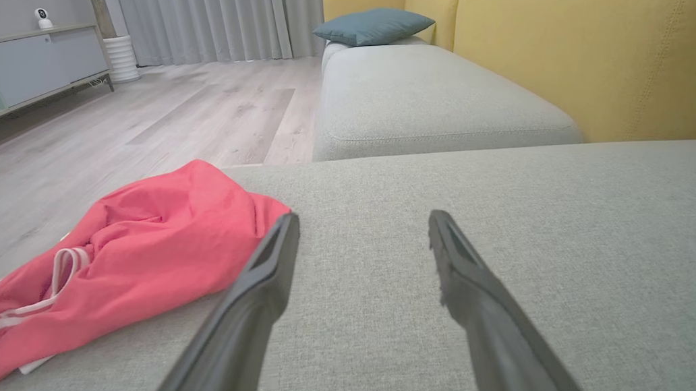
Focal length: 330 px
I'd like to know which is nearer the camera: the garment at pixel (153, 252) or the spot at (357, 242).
garment at pixel (153, 252)
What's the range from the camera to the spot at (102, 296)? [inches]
9.2
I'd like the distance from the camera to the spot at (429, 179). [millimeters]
396
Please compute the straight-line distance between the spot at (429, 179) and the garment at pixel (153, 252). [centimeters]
29.1
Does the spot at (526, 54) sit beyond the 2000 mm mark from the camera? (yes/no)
No.
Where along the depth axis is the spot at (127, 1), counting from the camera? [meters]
3.292
